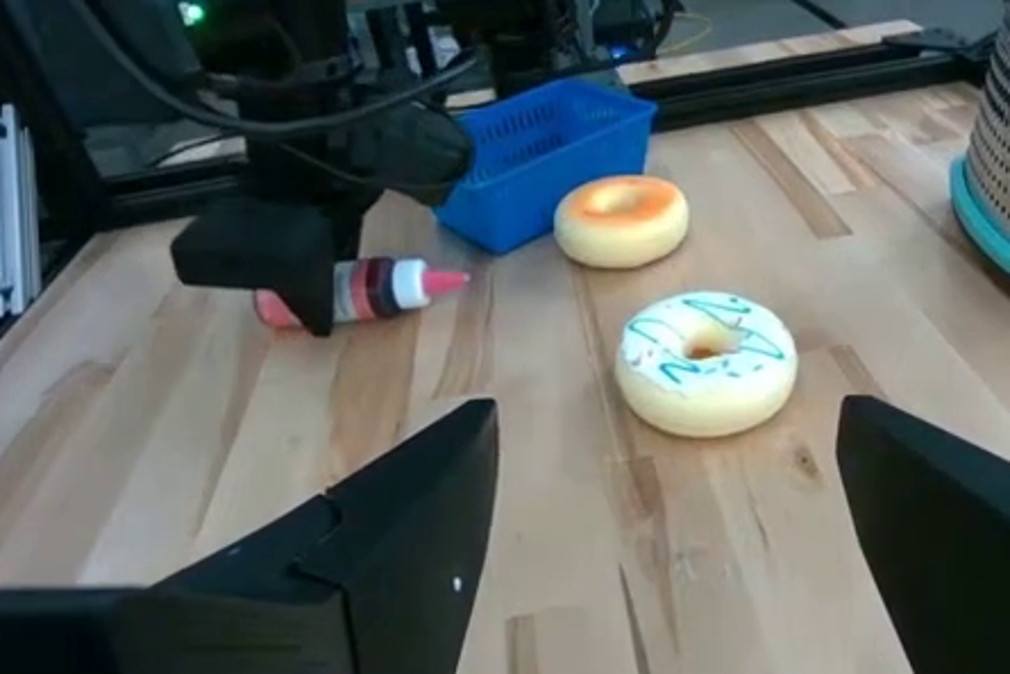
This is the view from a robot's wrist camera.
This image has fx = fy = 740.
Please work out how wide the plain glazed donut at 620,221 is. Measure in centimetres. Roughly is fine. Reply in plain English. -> For the plain glazed donut at 620,221, the width is 8 cm.
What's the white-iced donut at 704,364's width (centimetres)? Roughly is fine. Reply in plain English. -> The true width of the white-iced donut at 704,364 is 8 cm.
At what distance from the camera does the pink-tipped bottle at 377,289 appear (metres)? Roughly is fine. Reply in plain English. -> The distance from the camera to the pink-tipped bottle at 377,289 is 0.42 m.
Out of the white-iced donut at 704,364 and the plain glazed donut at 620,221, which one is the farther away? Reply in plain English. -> Of the white-iced donut at 704,364 and the plain glazed donut at 620,221, the one with the larger depth is the plain glazed donut.
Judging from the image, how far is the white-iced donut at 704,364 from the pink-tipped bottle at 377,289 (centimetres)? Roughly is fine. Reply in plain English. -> Going straight from the white-iced donut at 704,364 to the pink-tipped bottle at 377,289 covers 20 cm.
